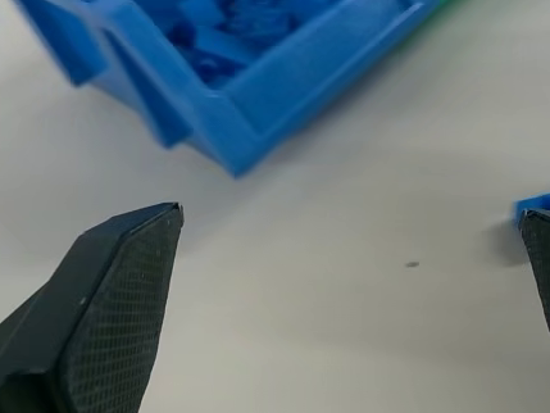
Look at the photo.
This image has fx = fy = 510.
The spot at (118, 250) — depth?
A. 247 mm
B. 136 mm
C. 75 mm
C.
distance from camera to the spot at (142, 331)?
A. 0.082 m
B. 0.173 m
A.
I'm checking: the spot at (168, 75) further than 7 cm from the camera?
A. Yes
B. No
A.
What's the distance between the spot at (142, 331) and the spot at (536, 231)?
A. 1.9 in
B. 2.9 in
B.
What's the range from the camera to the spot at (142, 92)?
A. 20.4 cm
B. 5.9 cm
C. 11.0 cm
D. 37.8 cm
A.
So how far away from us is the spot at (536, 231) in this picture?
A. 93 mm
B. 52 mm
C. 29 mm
A.
